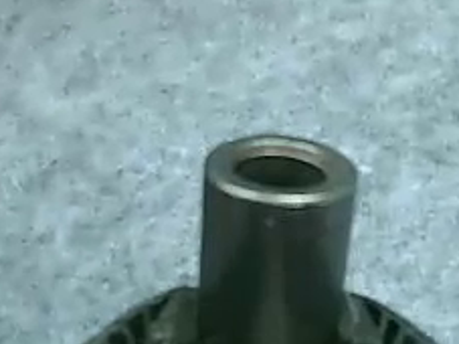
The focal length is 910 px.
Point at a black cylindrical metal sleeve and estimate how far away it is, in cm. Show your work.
Location: (278, 193)
Opposite edges: (200, 285), (344, 293)
Apparent size = √((344 − 200)² + (293 − 285)²) = 144 px
Actual size ≈ 1.8 cm
Depth = focal length × actual size / apparent size = 910 × 1.8 / 144 = 11.4 cm
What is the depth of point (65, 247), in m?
0.20
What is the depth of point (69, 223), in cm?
19.6
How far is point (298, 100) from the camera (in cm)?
19.8
